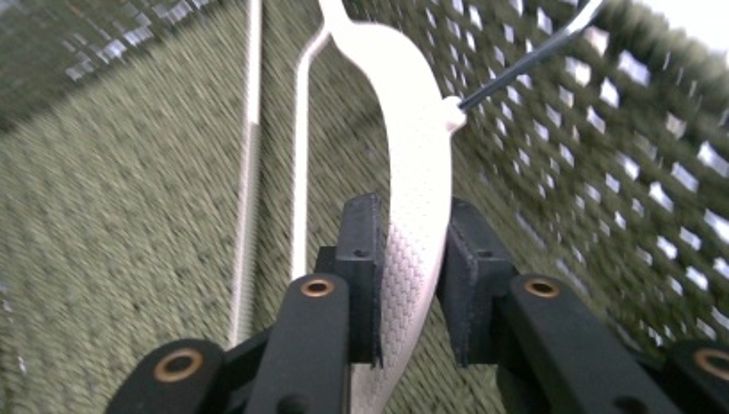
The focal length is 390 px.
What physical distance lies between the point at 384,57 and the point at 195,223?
0.504 ft

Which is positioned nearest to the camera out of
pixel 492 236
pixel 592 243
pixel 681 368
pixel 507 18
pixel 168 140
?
pixel 681 368

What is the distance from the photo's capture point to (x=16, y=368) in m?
0.193

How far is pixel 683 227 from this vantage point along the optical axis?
0.104m

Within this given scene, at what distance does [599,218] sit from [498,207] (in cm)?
5.6

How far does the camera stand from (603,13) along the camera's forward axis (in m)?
0.089

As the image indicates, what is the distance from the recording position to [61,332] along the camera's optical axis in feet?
0.644

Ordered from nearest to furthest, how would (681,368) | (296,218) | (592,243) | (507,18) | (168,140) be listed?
(681,368)
(507,18)
(592,243)
(296,218)
(168,140)

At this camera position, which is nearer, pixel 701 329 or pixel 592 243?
pixel 701 329

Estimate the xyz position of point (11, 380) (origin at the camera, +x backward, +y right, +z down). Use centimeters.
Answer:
(-19.1, -17.4, 8.6)

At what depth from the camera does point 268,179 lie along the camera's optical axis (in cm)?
21.2

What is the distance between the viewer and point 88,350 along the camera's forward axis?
7.52 inches

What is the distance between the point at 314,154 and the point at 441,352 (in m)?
0.119

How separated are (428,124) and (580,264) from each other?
0.402ft

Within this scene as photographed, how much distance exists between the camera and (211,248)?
20.1 centimetres

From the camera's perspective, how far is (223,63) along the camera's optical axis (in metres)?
0.245

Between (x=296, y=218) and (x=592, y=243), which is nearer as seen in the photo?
(x=592, y=243)

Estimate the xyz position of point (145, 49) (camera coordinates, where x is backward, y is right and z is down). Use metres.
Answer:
(-0.257, -0.147, -0.106)

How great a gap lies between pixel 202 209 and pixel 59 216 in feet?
0.289

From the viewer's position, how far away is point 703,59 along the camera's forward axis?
0.252 ft

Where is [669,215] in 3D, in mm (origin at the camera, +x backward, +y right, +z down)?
(-106, 85, 2)

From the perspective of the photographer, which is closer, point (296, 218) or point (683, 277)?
point (683, 277)

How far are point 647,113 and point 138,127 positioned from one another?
0.253m
